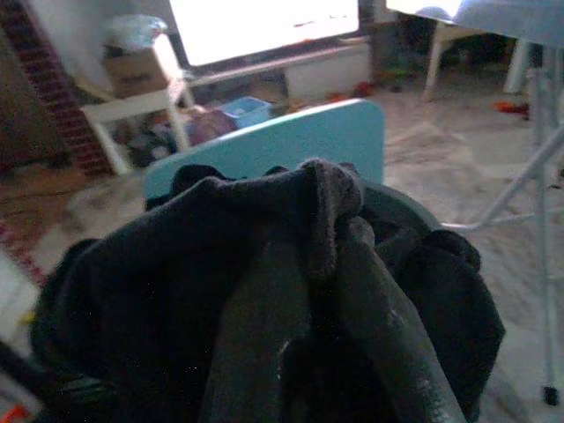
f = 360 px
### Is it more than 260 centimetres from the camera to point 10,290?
no

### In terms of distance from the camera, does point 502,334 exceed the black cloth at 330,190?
yes

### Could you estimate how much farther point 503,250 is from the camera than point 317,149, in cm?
51.7

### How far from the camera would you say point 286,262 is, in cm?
7.0

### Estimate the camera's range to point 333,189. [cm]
8.4

